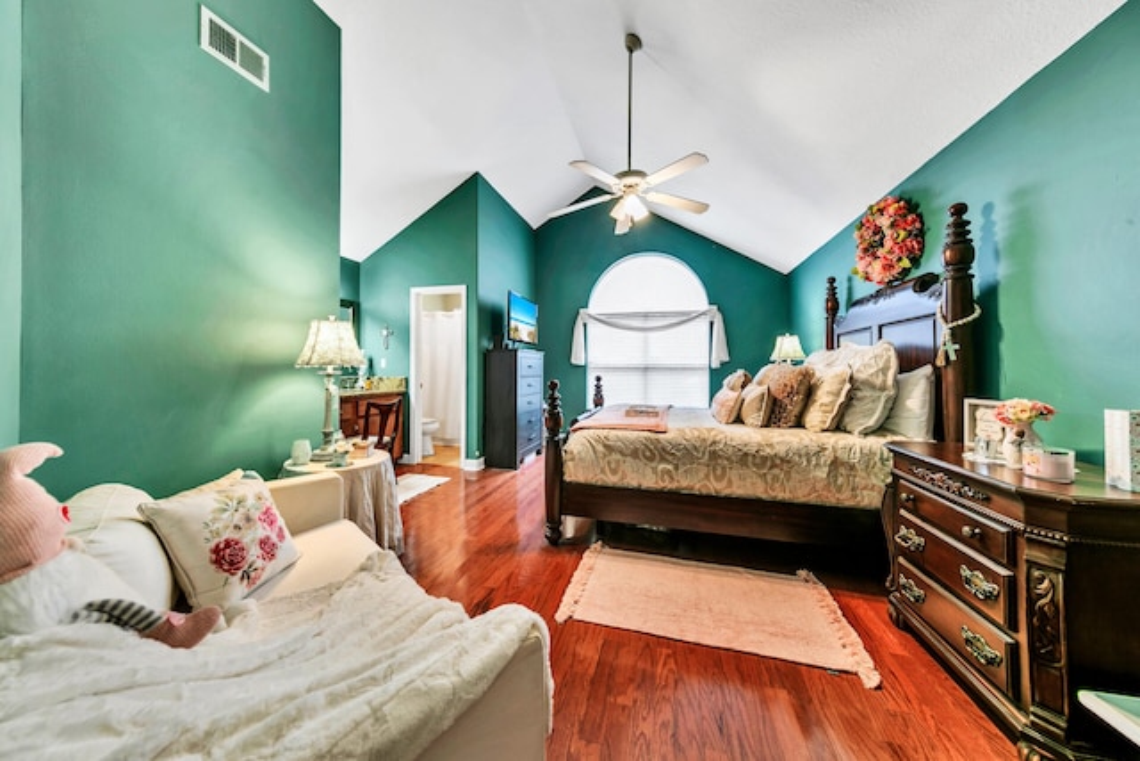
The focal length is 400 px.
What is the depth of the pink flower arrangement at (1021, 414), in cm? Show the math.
Opposite edges: (995, 412), (1055, 412)
Real size ≈ 20.9 cm
Size in the image = 1055 - 995 = 60 px
Distance = focal length · real size / size in the image = 400 · 20.9 / 60 = 139.3 cm
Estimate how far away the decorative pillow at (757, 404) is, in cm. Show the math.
Opposite edges: (755, 382), (755, 427)
Real size ≈ 29.0 cm
Size in the image = 427 - 382 = 45 px
Distance = focal length · real size / size in the image = 400 · 29.0 / 45 = 257.8 cm
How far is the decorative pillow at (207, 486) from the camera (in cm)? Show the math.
Opposite edges: (175, 496), (242, 469)
Real size ≈ 27.6 cm
Size in the image = √((242 - 175)² + (496 - 469)²) = 72 px
Distance = focal length · real size / size in the image = 400 · 27.6 / 72 = 153.3 cm
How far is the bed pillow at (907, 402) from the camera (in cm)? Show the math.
Opposite edges: (923, 365), (923, 440)
Real size ≈ 39.8 cm
Size in the image = 440 - 365 = 75 px
Distance = focal length · real size / size in the image = 400 · 39.8 / 75 = 212.3 cm
